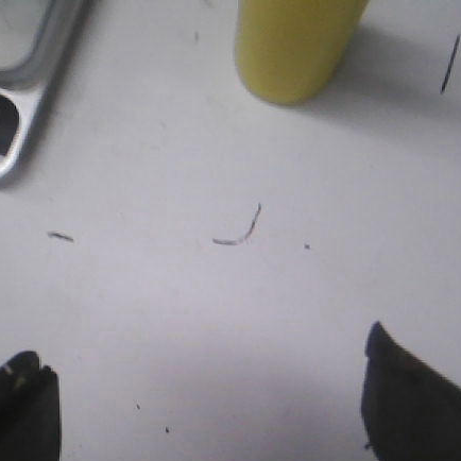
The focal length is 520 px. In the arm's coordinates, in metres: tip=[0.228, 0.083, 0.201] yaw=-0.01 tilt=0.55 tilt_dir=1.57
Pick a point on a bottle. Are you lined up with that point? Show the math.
Bottle: pixel (291, 41)
Where the gripper would land: (212, 360)
Offset right in the picture ≈ 0.042 m
Offset up in the picture ≈ 0.152 m
Picture right, in the arm's axes = (cos(yaw), sin(yaw)) = (cos(-0.01), sin(-0.01)) = (1.000, -0.010)
Picture up, in the arm's axes = (-sin(yaw), cos(yaw)) = (0.010, 1.000)
Move = offset right · picture right + offset up · picture up = 0.042 · (1.000, -0.010) + 0.152 · (0.010, 1.000) = (0.044, 0.152) m
New position = tip + move = (0.228, 0.083) + (0.044, 0.152) = (0.272, 0.235) m
Distance to move = √(0.044² + 0.152²) = 0.158 m
Lined up (within 0.02 m)? 0.158 ≥ 0.02, so no
